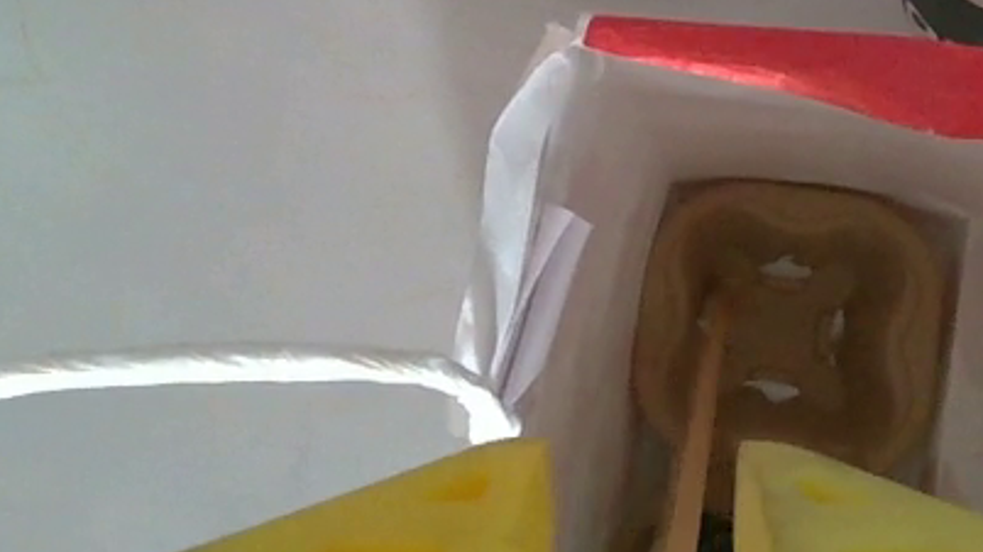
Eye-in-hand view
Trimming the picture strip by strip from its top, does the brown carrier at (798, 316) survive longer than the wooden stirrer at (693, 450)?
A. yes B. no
B.
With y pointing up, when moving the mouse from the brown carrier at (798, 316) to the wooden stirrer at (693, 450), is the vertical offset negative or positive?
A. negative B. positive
A.
